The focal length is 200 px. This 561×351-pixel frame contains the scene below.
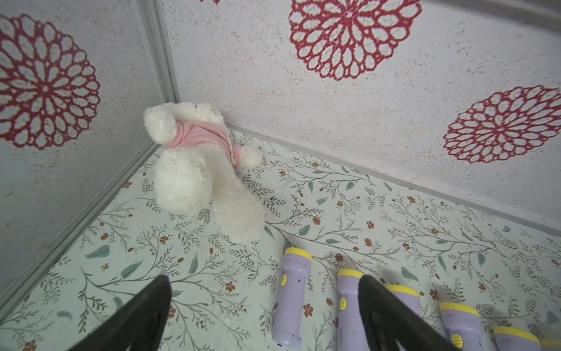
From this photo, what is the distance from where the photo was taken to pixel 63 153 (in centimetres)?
33.2

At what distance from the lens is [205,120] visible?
399 millimetres

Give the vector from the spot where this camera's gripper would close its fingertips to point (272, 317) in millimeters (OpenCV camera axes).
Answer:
(8, 153, 202)

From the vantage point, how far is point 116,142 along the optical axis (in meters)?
0.430

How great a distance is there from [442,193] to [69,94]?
2.670 ft

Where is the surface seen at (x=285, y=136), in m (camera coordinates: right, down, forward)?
(0.052, -0.099, 0.555)

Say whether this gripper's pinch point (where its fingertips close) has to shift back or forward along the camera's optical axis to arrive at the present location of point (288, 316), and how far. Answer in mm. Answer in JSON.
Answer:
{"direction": "forward", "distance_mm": 176}

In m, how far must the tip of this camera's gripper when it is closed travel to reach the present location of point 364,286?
0.046

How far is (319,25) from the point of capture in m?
0.359

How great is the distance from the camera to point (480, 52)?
1.043 ft

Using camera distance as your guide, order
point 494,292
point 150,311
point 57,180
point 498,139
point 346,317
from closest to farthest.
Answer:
point 150,311
point 346,317
point 57,180
point 494,292
point 498,139

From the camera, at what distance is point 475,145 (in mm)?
420

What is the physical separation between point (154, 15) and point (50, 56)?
20.1cm

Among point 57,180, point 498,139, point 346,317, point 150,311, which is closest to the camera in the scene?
point 150,311

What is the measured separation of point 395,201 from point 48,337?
63.5 cm

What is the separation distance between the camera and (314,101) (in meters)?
0.461

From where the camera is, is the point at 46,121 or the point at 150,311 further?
the point at 46,121

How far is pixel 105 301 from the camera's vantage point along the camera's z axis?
28.2cm

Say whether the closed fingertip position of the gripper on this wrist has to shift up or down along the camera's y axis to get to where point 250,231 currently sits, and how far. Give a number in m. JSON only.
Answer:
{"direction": "down", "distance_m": 0.027}

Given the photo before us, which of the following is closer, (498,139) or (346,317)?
(346,317)

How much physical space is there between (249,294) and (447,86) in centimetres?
49.2

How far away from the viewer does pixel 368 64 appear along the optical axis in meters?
0.377

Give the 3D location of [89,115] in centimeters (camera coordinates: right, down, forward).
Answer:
(-32.5, -9.9, 35.9)

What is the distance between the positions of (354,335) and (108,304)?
34.8 centimetres

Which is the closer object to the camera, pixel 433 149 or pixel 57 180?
pixel 57 180

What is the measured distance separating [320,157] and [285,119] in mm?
132

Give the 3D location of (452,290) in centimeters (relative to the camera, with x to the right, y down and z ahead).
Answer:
(33.9, 19.9, 35.8)
